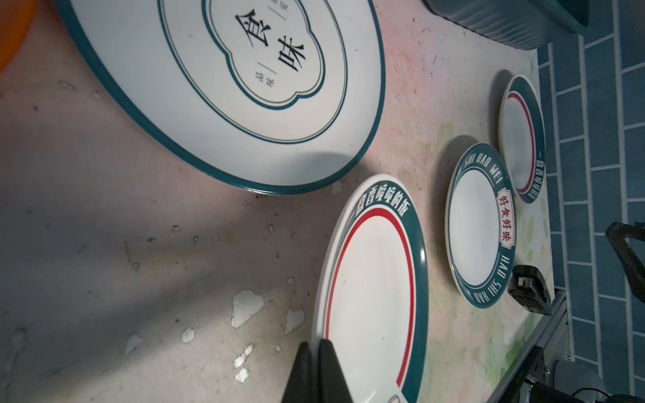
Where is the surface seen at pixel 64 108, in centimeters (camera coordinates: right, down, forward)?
(-10.6, -4.5, 9.6)

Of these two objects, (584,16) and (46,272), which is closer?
(46,272)

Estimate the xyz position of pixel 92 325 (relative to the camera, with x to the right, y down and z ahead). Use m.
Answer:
(-0.098, 0.043, 0.100)

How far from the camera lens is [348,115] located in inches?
6.54

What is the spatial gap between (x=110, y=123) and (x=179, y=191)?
0.039 meters

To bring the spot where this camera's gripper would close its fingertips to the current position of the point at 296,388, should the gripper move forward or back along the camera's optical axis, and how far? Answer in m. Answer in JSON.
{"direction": "back", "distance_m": 0.026}

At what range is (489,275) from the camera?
0.956ft

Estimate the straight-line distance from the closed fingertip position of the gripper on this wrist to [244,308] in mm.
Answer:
58

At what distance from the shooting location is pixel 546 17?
0.258m

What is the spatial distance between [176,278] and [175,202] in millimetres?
37

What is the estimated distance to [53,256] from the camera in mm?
94

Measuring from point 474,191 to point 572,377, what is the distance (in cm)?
46.0

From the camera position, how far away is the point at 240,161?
12.4 centimetres

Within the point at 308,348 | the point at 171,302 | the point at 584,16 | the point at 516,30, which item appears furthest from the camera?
the point at 584,16

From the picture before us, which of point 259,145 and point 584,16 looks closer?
point 259,145

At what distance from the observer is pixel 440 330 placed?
0.248 m

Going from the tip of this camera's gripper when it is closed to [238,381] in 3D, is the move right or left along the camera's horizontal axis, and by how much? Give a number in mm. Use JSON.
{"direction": "left", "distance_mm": 44}

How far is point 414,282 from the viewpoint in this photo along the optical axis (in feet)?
0.666

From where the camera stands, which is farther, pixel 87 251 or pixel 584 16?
pixel 584 16

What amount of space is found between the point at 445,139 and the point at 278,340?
0.257 meters

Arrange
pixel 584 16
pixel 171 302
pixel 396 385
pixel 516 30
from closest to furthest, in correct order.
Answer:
pixel 171 302 < pixel 396 385 < pixel 516 30 < pixel 584 16

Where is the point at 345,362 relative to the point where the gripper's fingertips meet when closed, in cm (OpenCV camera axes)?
(2.4, 4.8, 7.4)

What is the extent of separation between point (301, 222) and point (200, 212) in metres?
0.063

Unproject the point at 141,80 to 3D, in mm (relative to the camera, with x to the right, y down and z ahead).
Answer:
(-77, -58, 101)

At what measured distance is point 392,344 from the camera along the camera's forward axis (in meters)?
0.193

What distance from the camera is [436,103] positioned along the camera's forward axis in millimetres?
247

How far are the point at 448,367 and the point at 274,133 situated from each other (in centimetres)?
29.8
